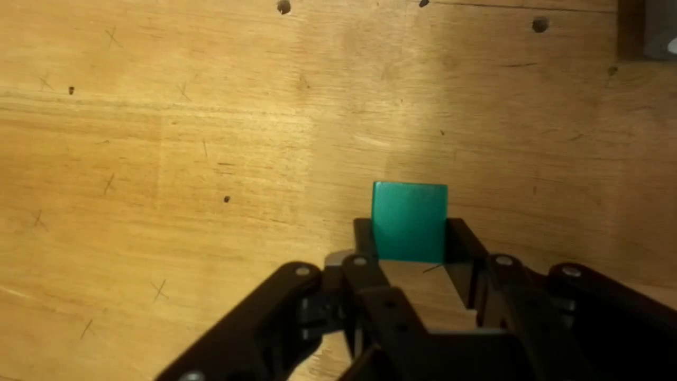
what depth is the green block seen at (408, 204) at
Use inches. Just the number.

6.6

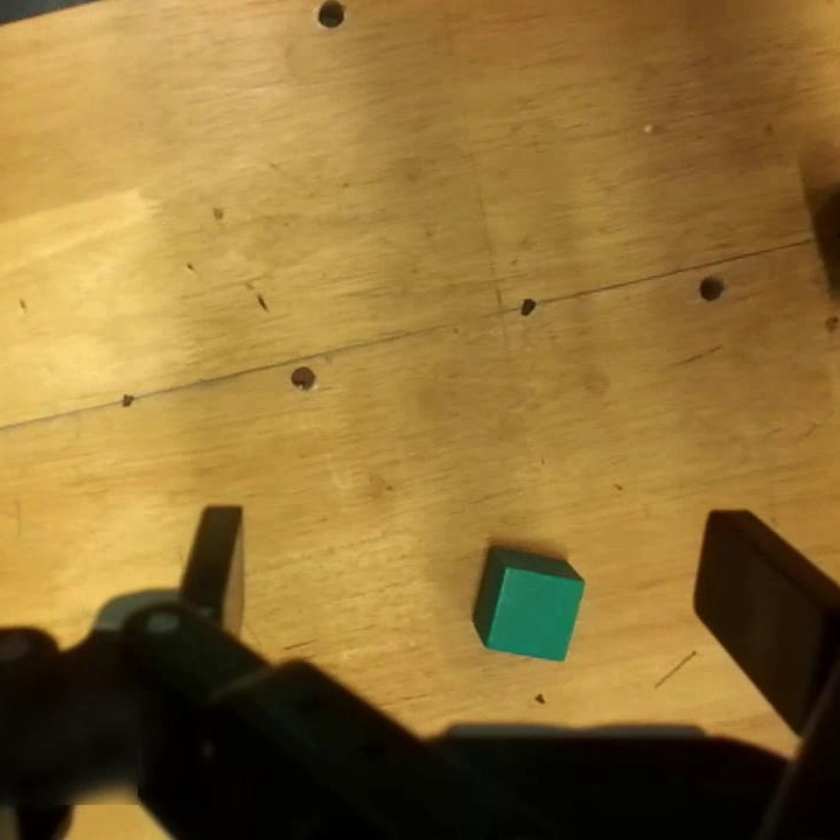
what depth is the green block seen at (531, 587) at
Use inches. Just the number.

12.8

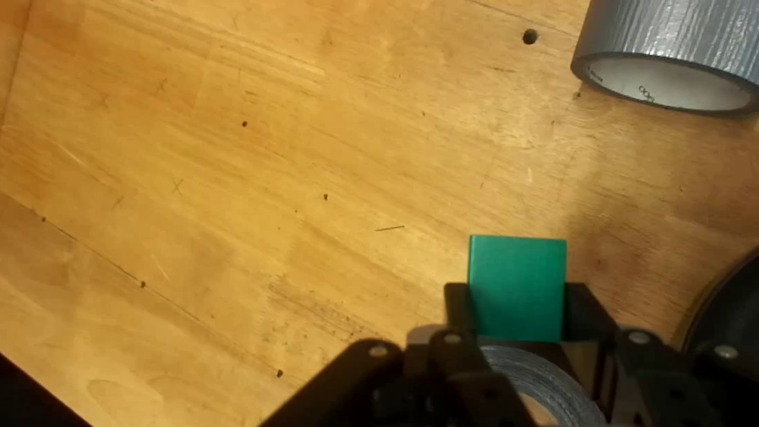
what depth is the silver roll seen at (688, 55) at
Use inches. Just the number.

8.5

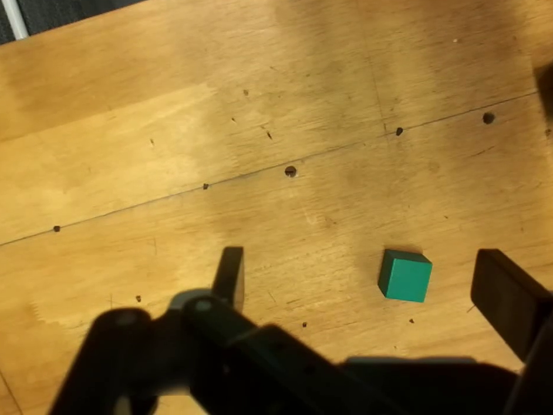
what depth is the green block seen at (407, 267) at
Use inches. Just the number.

13.3

